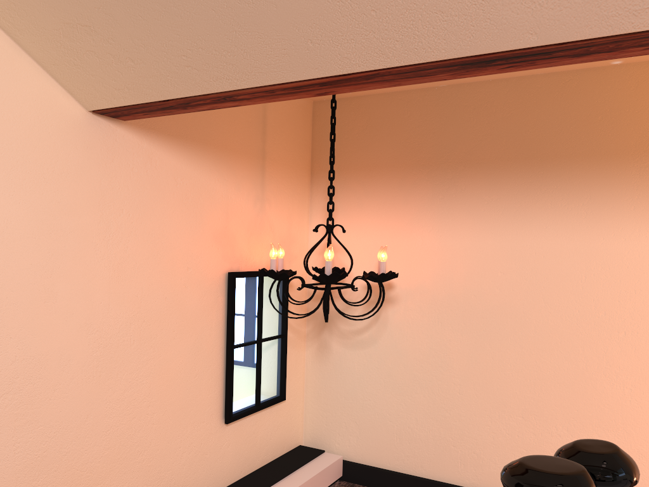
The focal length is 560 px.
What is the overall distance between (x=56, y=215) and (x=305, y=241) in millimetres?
1417

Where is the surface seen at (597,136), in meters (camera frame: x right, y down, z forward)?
(1.10, -0.52, 2.26)

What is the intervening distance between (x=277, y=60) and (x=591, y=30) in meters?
0.67

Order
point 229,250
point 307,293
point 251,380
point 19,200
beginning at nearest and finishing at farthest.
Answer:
point 19,200 → point 229,250 → point 251,380 → point 307,293

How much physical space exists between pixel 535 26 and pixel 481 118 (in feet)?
4.79

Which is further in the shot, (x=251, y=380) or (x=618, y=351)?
(x=251, y=380)

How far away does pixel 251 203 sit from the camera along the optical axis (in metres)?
2.46

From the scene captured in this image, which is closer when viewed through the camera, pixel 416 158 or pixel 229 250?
pixel 229 250

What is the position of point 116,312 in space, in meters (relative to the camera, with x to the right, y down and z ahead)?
(-0.68, 0.15, 1.83)

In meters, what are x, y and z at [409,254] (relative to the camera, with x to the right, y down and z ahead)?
(0.40, -0.05, 2.63)

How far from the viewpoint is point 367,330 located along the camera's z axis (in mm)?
2747

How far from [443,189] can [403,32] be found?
1458 mm

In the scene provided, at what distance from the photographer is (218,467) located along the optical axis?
2357mm

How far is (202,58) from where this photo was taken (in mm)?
1376

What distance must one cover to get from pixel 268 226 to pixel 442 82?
1019 mm

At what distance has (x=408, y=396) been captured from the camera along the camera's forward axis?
2666mm

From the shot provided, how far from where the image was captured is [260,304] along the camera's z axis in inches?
98.7

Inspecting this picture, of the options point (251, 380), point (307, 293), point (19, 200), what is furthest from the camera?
point (307, 293)

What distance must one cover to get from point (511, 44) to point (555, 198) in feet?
4.47

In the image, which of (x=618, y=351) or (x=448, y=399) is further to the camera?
(x=448, y=399)

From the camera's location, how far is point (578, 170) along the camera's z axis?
2.29m

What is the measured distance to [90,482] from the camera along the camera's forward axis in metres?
1.79

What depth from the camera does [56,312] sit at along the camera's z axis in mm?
1641
